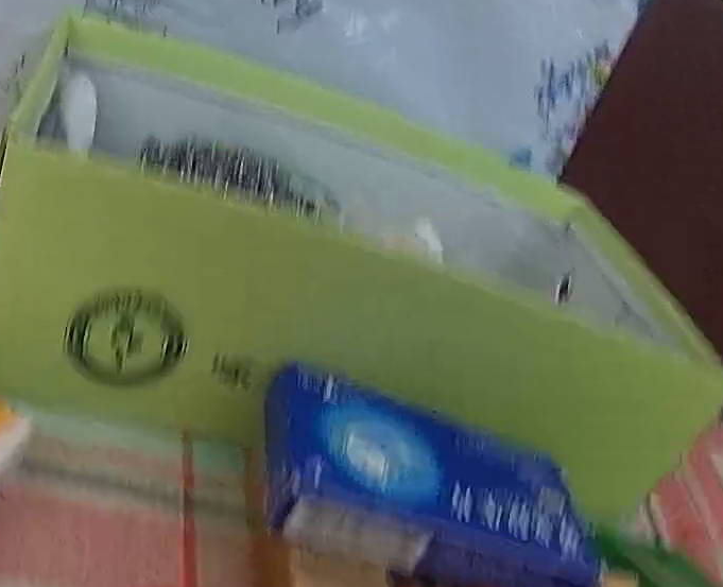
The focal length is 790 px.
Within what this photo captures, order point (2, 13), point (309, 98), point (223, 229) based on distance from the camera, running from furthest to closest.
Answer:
point (309, 98), point (2, 13), point (223, 229)

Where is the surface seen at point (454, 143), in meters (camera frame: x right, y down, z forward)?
(0.047, -0.074, 0.383)

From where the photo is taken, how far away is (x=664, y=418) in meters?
0.290

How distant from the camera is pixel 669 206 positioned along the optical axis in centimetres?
44.6

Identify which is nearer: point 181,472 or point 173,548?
point 173,548

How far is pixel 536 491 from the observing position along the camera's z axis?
0.811 feet

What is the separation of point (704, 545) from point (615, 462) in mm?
116

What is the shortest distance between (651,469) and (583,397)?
0.063 m

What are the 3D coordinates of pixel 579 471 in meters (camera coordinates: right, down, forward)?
(0.087, 0.066, 0.297)

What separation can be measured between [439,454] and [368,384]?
33 mm

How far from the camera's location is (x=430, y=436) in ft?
0.790

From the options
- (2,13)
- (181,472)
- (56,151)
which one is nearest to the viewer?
(56,151)

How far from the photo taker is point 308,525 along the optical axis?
198 millimetres

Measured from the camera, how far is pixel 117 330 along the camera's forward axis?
0.727 feet

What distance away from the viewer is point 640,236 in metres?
0.452

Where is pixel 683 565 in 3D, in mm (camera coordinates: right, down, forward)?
(140, 105, 299)

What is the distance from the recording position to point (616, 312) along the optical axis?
367mm

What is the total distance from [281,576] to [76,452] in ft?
0.242

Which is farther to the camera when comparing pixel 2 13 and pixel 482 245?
pixel 482 245

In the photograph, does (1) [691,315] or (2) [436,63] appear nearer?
(2) [436,63]

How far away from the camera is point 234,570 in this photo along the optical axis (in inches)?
8.33

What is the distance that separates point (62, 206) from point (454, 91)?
234 mm

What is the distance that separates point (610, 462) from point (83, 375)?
0.660 feet
